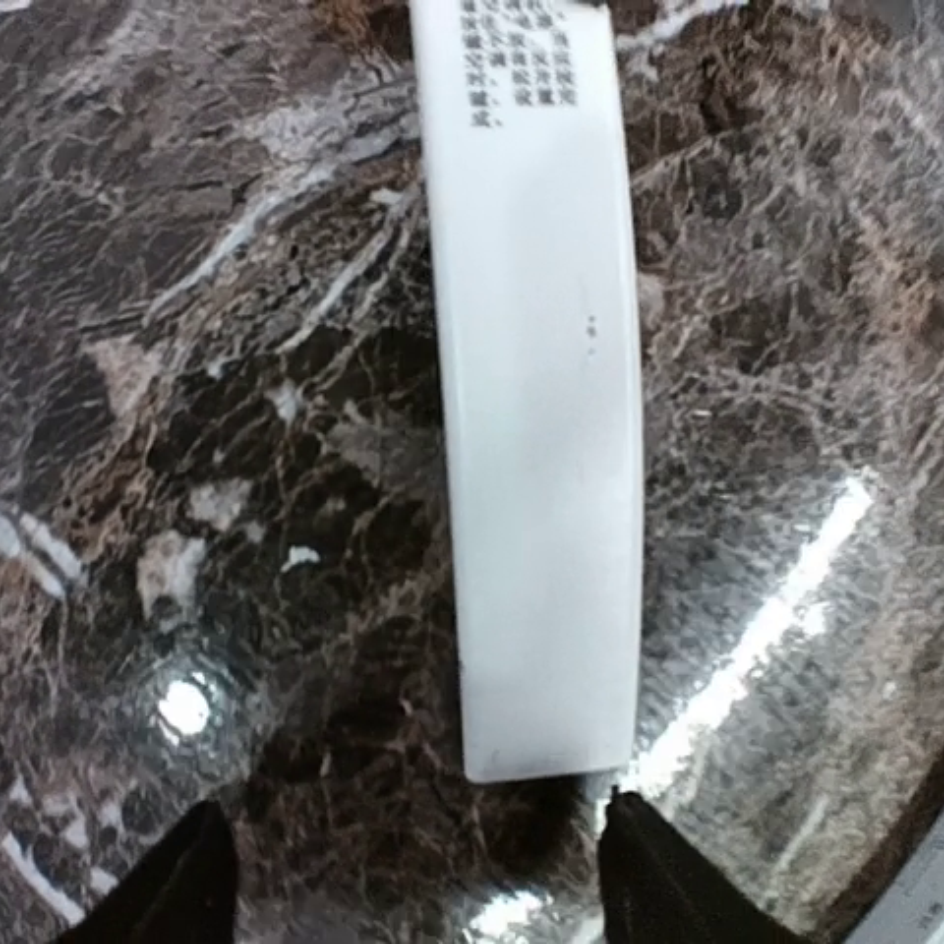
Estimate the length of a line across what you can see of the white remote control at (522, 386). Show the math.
True size ≈ 2.7 cm
Opposite edges: (444, 392), (638, 378)
Size in pixels = √((638 - 444)² + (392 - 378)²) = 195 px
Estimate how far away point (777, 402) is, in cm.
10.9
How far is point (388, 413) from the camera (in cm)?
10.9
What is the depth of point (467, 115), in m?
0.08
